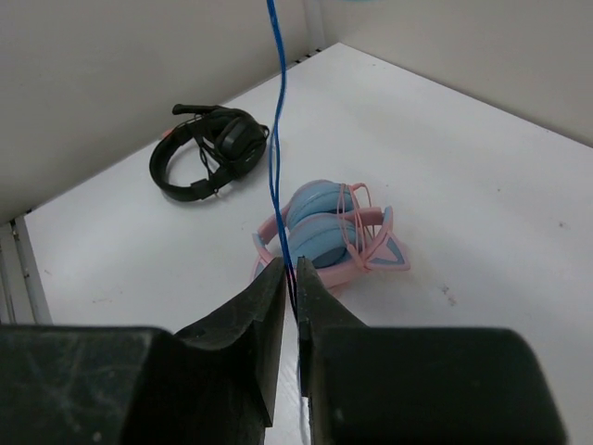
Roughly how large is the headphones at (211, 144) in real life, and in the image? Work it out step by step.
Real size ≈ 15.9 cm
Edges: (185, 201), (228, 108)
Apparent size = sqrt((228 - 185)^2 + (201 - 108)^2) = 102 px
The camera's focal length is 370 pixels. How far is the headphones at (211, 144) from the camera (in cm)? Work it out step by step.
Distance = focal length * real size / apparent size = 370 * 15.9 / 102 = 57.7 cm
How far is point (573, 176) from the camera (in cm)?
46.4
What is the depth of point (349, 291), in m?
0.416
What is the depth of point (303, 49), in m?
0.821
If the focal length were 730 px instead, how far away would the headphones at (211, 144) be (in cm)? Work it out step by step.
Distance = focal length * real size / apparent size = 730 * 15.9 / 102 = 113.8 cm
